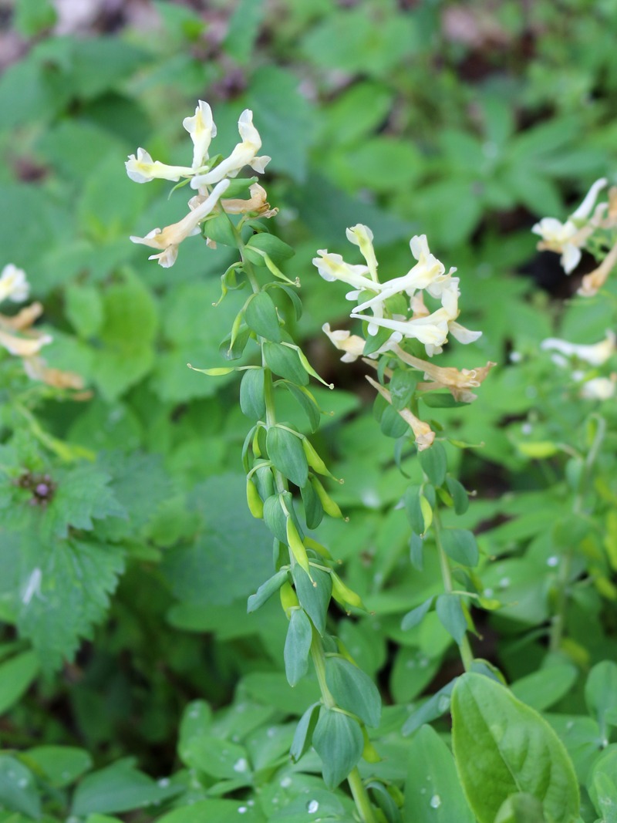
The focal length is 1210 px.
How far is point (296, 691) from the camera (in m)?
0.367
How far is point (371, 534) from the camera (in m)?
0.435
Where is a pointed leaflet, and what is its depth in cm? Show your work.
Position in the image: (337, 745)
Edges: (335, 709), (337, 785)
Size in the image = sqrt((337 - 335)^2 + (785 - 709)^2) = 76 px
Physical size: about 1.7 cm
Distance = focal length * physical size / size in the image = 1210 * 1.7 / 76 = 27.1 cm
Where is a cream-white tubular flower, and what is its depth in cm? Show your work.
Position in the image: (180, 229)
Edges: (149, 258), (229, 185)
Size in the image = sqrt((229 - 149)^2 + (258 - 185)^2) = 108 px
Physical size: about 2.4 cm
Distance = focal length * physical size / size in the image = 1210 * 2.4 / 108 = 26.9 cm
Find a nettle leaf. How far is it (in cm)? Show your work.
Position in the image: (63, 593)
Edges: (40, 661), (83, 541)
Size in the image = sqrt((83 - 40)^2 + (661 - 541)^2) = 127 px
Physical size: about 3.8 cm
Distance = focal length * physical size / size in the image = 1210 * 3.8 / 127 = 36.2 cm
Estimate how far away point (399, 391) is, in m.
0.284
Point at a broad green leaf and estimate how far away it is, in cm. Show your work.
Position in the image: (119, 790)
Edges: (73, 796), (181, 786)
Size in the image = sqrt((181 - 73)^2 + (796 - 786)^2) = 108 px
Physical size: about 3.3 cm
Distance = focal length * physical size / size in the image = 1210 * 3.3 / 108 = 37.0 cm
